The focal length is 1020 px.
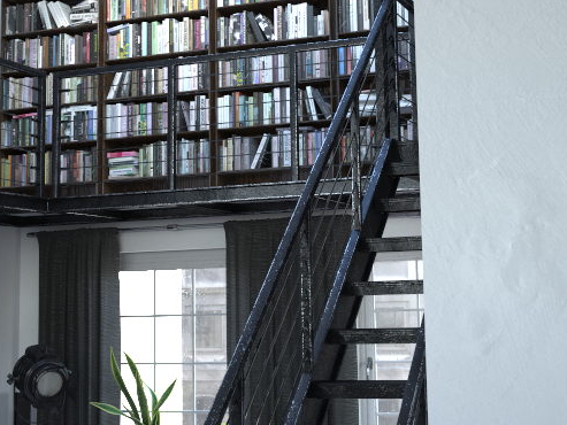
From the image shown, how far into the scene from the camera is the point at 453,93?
1.91 metres

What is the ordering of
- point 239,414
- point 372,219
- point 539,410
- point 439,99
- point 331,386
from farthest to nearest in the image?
point 372,219
point 331,386
point 239,414
point 439,99
point 539,410

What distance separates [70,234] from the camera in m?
7.67

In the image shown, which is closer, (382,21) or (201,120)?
(382,21)

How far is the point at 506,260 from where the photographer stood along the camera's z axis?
1.85 m

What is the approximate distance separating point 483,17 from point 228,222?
5.33 m

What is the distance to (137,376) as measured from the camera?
711 centimetres

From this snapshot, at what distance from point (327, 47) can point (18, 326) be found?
136 inches

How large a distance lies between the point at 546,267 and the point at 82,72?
5.31 meters

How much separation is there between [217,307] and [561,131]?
226 inches

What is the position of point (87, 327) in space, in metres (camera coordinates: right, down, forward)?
(-1.40, 0.83, 7.55)

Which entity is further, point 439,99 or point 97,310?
point 97,310

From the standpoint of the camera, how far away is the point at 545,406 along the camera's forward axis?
1805mm

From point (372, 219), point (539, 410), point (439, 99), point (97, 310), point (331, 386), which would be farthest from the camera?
point (97, 310)

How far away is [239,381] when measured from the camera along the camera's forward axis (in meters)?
3.06

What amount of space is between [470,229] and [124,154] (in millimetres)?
5659

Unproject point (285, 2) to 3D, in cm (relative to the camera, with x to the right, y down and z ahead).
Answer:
(2, -144, 697)

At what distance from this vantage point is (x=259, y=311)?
3.20m

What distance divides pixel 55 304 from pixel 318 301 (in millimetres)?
2072

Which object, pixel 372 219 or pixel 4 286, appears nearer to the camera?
pixel 372 219

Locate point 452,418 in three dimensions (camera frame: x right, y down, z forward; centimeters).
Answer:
(31, 38, 187)

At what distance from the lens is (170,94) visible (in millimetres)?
6443

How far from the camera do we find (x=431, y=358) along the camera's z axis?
1.90 m
